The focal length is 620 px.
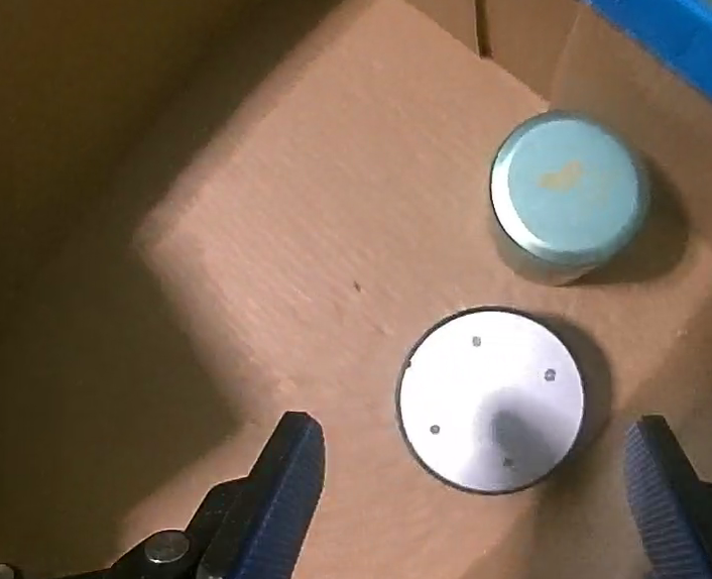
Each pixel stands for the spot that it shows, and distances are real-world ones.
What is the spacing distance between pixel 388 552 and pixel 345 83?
0.179m

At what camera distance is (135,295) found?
0.801 ft

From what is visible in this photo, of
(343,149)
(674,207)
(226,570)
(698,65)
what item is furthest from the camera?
(343,149)

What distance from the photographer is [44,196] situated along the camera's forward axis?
0.225 metres

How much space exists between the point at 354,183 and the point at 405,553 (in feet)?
0.456

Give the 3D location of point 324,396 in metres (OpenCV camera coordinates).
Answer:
(-0.012, 0.039, 0.225)

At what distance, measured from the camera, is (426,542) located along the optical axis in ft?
0.706

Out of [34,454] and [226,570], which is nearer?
[226,570]

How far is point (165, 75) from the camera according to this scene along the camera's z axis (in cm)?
23.6

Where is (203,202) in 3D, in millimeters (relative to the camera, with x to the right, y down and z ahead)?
(-61, -34, 240)

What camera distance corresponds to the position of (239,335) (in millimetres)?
234

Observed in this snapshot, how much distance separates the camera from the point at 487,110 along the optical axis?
220mm

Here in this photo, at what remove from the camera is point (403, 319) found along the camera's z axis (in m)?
0.221

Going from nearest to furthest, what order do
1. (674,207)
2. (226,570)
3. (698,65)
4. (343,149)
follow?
(226,570) < (698,65) < (674,207) < (343,149)

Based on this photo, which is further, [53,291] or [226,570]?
[53,291]

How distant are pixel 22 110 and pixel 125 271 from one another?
0.267 feet

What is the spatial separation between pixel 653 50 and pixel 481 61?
102mm

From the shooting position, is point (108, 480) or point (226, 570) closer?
point (226, 570)

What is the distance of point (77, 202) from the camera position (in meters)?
0.243

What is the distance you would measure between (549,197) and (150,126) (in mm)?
173

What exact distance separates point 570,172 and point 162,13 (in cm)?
16.2

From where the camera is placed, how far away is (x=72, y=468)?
0.247 m

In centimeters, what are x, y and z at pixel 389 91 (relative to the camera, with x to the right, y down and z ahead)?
(1.1, -7.5, 22.8)
